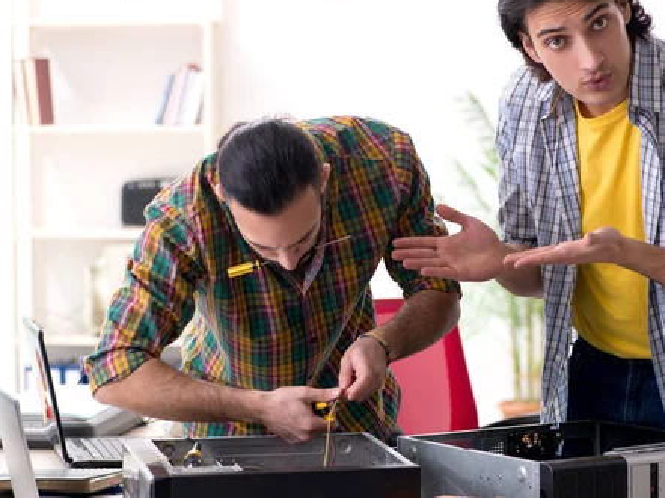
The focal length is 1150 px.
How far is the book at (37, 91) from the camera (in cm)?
498.4
